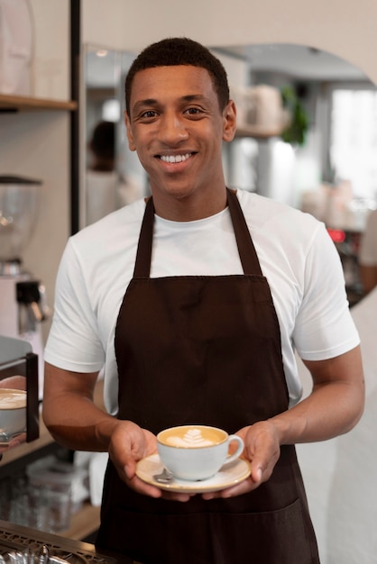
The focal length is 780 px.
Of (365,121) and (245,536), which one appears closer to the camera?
(245,536)

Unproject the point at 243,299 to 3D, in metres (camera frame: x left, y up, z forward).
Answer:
(-0.10, -0.03, 1.38)

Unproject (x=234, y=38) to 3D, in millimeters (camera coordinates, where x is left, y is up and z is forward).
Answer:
(-138, 741, 2371)

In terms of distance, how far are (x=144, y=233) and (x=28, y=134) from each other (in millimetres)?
1221

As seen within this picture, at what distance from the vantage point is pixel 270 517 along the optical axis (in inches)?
55.8

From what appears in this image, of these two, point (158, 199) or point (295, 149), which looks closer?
point (158, 199)

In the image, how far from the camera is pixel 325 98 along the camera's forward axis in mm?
2373

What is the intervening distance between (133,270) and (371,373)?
1.09 metres

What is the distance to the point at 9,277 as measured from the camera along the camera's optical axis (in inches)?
89.1

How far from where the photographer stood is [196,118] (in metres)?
1.35

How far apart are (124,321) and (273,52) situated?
1.26 metres

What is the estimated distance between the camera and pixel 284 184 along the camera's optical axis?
245cm

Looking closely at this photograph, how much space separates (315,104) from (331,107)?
0.05m

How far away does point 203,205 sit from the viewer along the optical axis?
1446 mm

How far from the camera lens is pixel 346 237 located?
7.72 feet

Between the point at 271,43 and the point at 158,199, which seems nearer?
the point at 158,199

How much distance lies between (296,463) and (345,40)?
4.19 feet

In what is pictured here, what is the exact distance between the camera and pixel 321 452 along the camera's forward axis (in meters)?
2.39

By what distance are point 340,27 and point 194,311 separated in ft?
3.91

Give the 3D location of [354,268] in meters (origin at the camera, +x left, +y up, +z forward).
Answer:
(-0.50, 0.04, 2.33)

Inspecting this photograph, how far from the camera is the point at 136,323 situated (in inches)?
55.0
